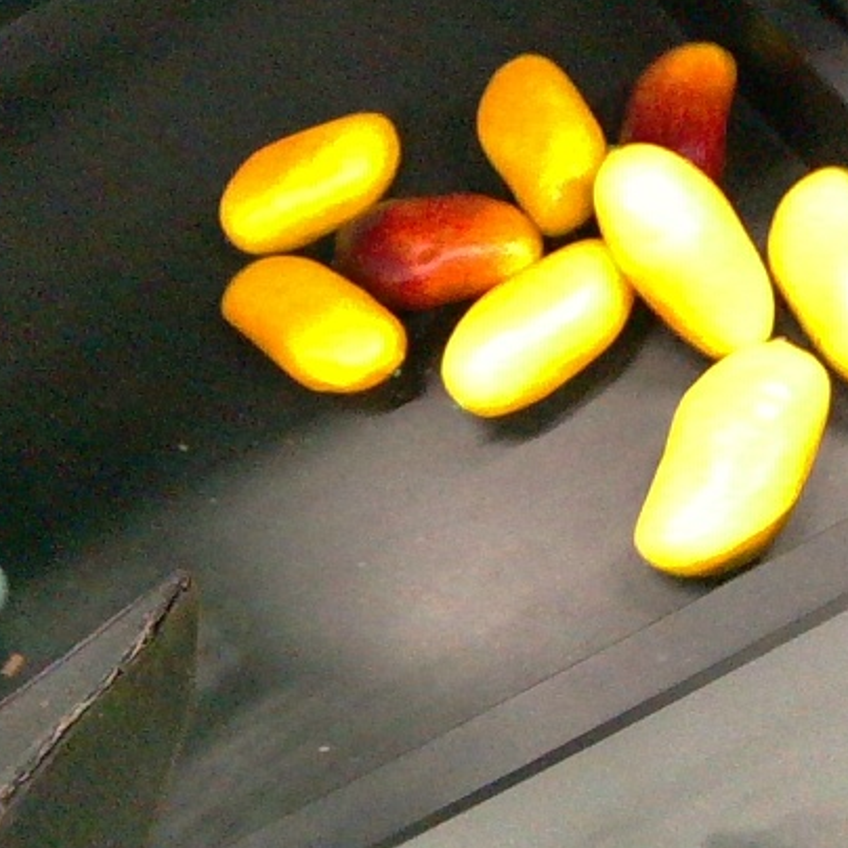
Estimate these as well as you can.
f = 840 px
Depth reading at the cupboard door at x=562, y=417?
I can't find the cupboard door in this picture.

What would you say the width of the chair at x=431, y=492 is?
I can't spot any chair.

